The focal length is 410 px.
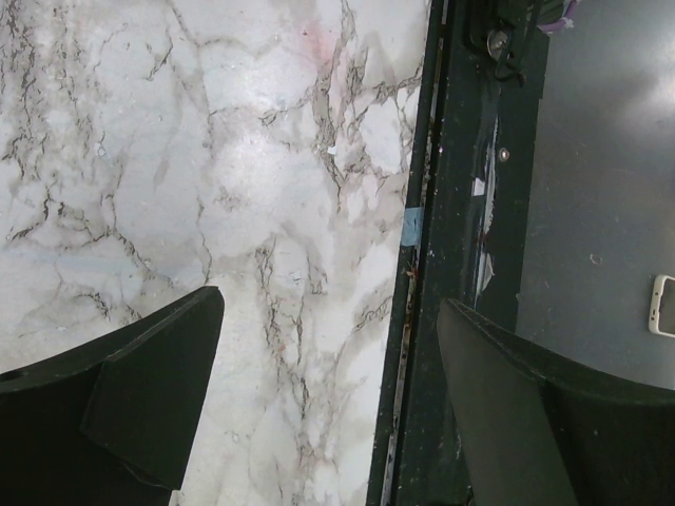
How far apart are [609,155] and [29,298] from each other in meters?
0.568

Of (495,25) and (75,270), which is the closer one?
(75,270)

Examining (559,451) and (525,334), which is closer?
(559,451)

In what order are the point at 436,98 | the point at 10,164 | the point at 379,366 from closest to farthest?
1. the point at 10,164
2. the point at 379,366
3. the point at 436,98

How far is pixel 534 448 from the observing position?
72mm

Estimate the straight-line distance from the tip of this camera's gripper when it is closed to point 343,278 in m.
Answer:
0.158

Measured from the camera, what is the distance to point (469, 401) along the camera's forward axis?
0.357ft

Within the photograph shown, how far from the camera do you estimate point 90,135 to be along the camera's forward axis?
8.74 inches

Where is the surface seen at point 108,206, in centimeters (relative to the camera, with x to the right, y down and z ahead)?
(-12.9, -2.9, 22.8)

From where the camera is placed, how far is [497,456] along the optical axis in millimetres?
89

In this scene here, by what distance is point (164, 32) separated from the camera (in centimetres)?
23.8

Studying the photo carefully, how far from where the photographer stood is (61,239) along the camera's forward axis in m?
0.217

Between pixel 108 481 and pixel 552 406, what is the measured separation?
8.4 centimetres

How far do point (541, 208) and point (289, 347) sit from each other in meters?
0.298

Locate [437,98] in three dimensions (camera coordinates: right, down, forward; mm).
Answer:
(82, -135, 348)

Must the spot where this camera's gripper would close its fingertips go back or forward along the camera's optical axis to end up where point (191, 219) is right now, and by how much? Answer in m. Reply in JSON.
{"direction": "forward", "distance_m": 0.101}

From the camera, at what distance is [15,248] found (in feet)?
0.681

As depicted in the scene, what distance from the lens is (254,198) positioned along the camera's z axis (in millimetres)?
270

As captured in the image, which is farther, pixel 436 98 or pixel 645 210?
pixel 645 210

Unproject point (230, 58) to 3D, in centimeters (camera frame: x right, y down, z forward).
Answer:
(-6.9, -12.6, 25.8)

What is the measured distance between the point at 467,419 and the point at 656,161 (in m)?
0.601

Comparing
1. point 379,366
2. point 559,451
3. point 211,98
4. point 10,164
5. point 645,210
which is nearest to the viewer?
point 559,451

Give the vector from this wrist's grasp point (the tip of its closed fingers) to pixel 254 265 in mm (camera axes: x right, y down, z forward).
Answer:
(-50, -14, 123)

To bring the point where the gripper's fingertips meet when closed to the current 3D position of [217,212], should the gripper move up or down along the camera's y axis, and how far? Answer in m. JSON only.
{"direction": "up", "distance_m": 0.047}

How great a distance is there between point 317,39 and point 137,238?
0.598ft

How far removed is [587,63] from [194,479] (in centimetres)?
54.6

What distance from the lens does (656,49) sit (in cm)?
52.8
